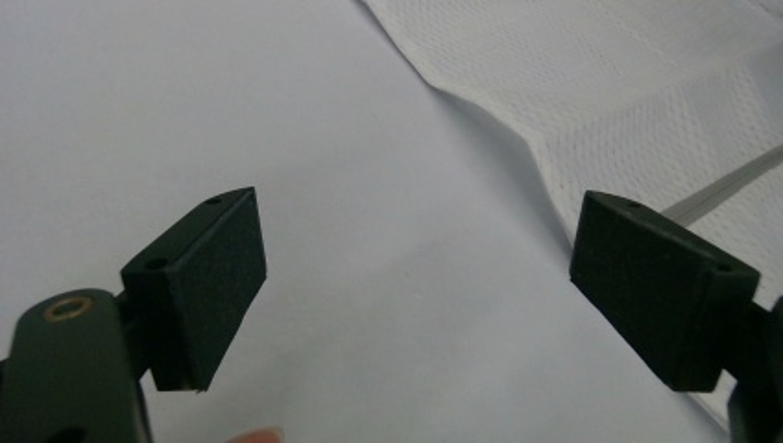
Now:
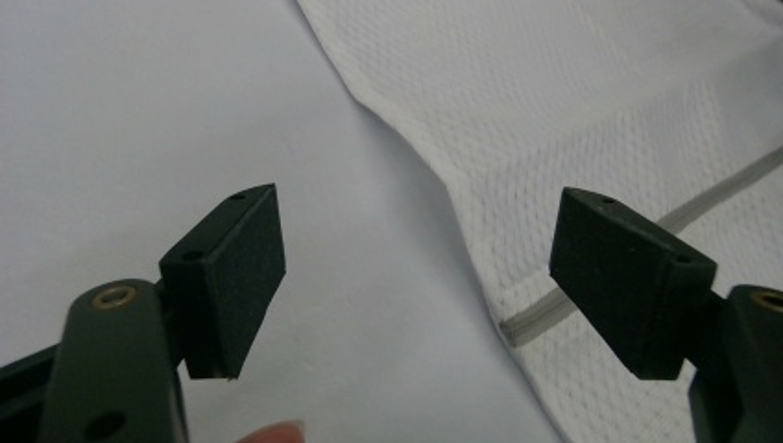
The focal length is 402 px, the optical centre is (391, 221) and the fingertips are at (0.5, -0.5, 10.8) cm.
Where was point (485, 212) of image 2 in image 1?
[561, 165]
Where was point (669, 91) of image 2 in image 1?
[707, 73]
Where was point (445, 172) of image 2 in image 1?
[524, 131]
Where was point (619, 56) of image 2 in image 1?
[655, 49]
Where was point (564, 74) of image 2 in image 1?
[609, 62]
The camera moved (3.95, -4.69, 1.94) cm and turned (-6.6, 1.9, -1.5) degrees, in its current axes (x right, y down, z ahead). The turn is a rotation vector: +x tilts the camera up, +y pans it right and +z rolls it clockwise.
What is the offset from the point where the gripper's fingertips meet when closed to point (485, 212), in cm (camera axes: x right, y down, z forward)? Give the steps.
In image 1: (561, 165)
Lens distortion: small
With the camera's turn undone = (561, 165) rotated by (6.6, -1.9, 1.5) degrees = (551, 122)
Shift in y = 122 − 212 = -90 px
Pixels from centre = 122 − 221 = -99 px
Depth = (focal length × move down − pixels from centre × move ahead) / shift = (402 × (-4.69) − (-99) × 1.94) / (-90) = (-1885.38 − (-192.06)) / (-90) = -1693.32 / (-90) = 18.8 cm
Right of the camera = (x − centre x) × depth / focal length = (485 − 391) × 18.8 / 402 = 4.4 cm
Down from the camera = (y − centre y) × depth / focal length = (212 − 221) × 18.8 / 402 = -0.4 cm
From the fingertips = (right, down, depth) − fingertips = (4.4, -0.4, 18.8) − (0.5, -0.5, 10.8) = (3.9, 0.1, 8.0) cm
Would the fingertips close on that exact spot? no
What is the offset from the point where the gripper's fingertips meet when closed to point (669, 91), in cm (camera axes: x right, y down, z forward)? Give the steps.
In image 1: (707, 73)
Lens distortion: small
With the camera's turn undone = (707, 73) rotated by (6.6, -1.9, 1.5) degrees = (705, 31)
Shift in y = 31 − 91 = -60 px
Pixels from centre = 31 − 221 = -190 px
Depth = (focal length × move down − pixels from centre × move ahead) / shift = (402 × (-4.69) − (-190) × 1.94) / (-60) = (-1885.38 − (-368.6)) / (-60) = -1516.78 / (-60) = 25.3 cm
Right of the camera ≈ 17.7 cm
Down from the camera ≈ -8.3 cm
From the fingertips = (right, down, depth) − fingertips = (17.7, -8.3, 25.3) − (0.5, -0.5, 10.8) = (17.2, -7.8, 14.5) cm
Would the fingertips close on that exact spot? no
